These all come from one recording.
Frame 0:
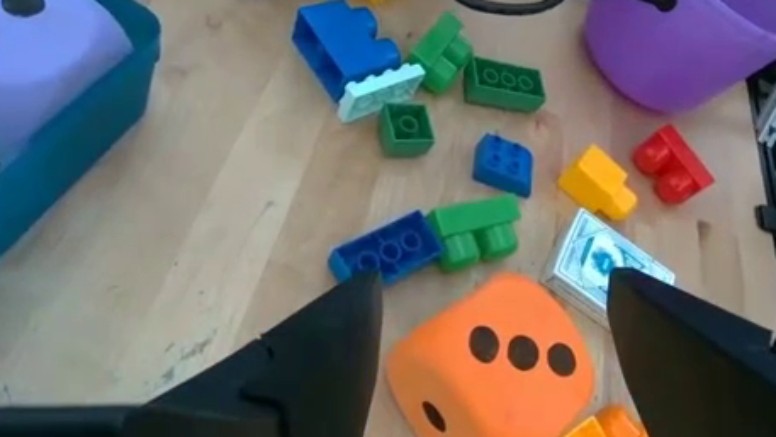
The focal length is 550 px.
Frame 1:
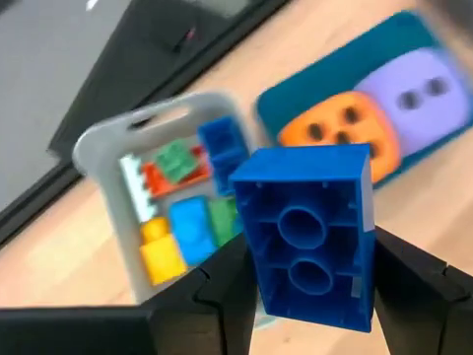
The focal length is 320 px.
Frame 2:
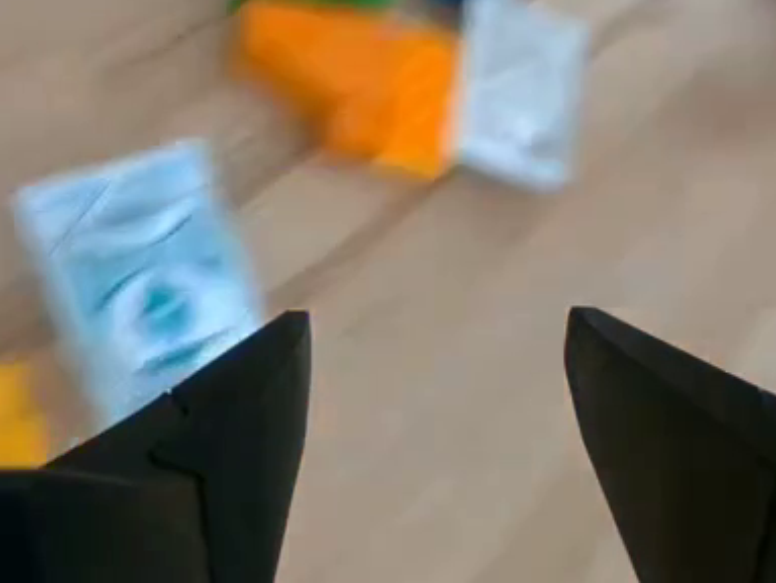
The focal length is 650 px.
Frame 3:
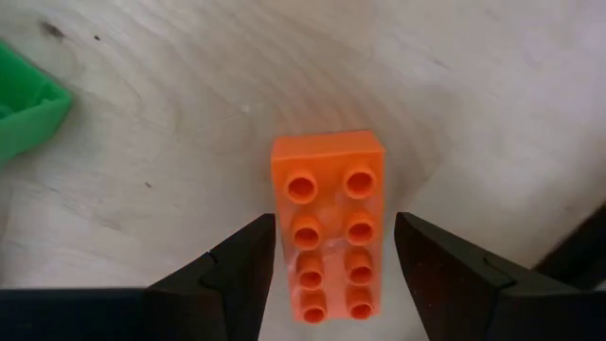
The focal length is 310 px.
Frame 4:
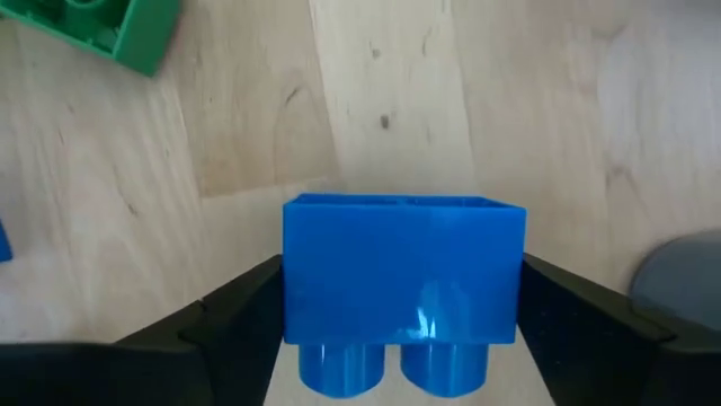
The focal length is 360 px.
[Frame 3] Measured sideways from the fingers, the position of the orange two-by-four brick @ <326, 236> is 3 millimetres left.
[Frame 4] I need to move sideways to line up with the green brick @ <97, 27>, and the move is 84 millimetres left.
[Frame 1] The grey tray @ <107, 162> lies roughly 236 millimetres from the fingertips.
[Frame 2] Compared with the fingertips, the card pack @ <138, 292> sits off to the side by 93 millimetres left.
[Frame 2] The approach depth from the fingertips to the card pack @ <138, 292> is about 109 millimetres.
